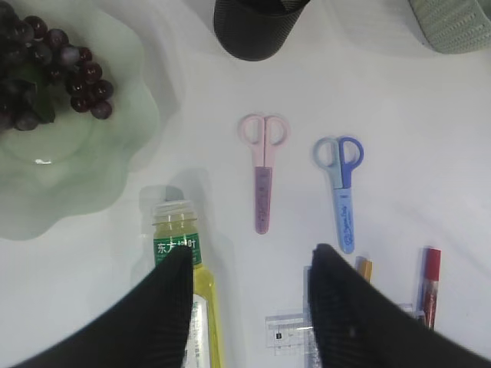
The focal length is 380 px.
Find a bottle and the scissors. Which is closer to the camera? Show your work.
Bottle: at (176, 230), depth ≈ 32.6 cm
Scissors: at (263, 149), depth ≈ 39.3 cm
Comparison: 32.6 < 39.3
Closer to the camera: bottle
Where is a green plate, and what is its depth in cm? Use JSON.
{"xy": [64, 169], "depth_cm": 36.0}
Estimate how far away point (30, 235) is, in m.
0.307
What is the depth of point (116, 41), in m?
0.337
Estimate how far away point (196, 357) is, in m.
0.309
